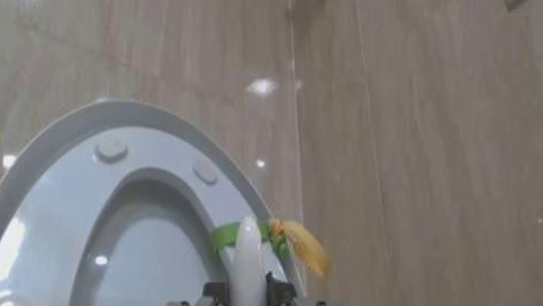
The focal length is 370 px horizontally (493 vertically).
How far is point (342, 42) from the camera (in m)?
0.968
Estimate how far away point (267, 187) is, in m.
0.967
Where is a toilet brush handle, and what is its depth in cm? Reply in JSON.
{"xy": [244, 281], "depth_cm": 18.8}
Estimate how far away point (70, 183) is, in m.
0.431
